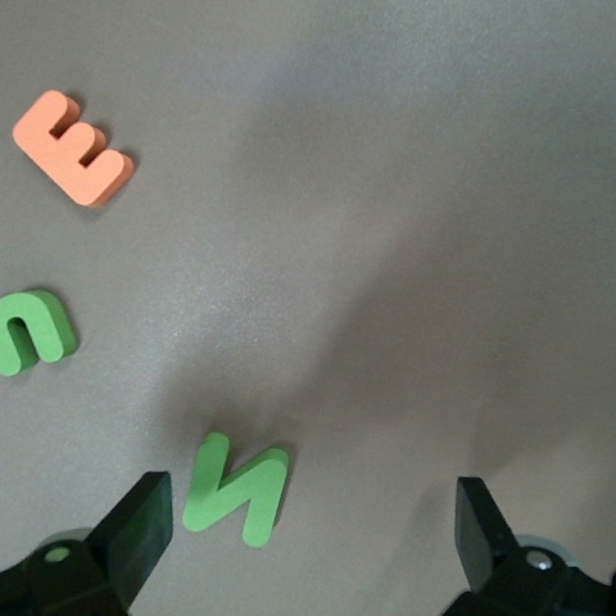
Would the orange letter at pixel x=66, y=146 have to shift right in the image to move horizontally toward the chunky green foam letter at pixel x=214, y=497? yes
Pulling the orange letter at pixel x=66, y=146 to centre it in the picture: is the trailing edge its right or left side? left
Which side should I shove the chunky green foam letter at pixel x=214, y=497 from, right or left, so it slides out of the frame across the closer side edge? right
